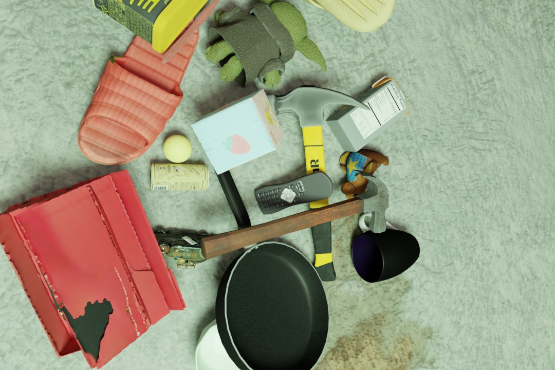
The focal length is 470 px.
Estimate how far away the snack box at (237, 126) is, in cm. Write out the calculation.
Opposite edges: (202, 148), (276, 115)
True size ≈ 11.4 cm
Size in pixels = √((276 - 202)² + (148 - 115)²) = 81 px
Depth = focal length × true size / size in pixels = 470 × 11.4 / 81 = 66.1 cm
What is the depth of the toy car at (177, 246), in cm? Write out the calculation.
Opposite edges: (154, 235), (208, 235)
True size ≈ 8.0 cm
Size in pixels = 208 - 154 = 54 px
Depth = focal length × true size / size in pixels = 470 × 8.0 / 54 = 69.6 cm
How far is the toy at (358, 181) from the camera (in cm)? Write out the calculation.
Opposite edges: (339, 163), (389, 163)
True size ≈ 8.5 cm
Size in pixels = 389 - 339 = 50 px
Depth = focal length × true size / size in pixels = 470 × 8.5 / 50 = 79.9 cm
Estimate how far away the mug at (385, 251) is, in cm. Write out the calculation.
Opposite edges: (373, 213), (373, 282)
True size ≈ 11.9 cm
Size in pixels = 282 - 213 = 69 px
Depth = focal length × true size / size in pixels = 470 × 11.9 / 69 = 81.1 cm
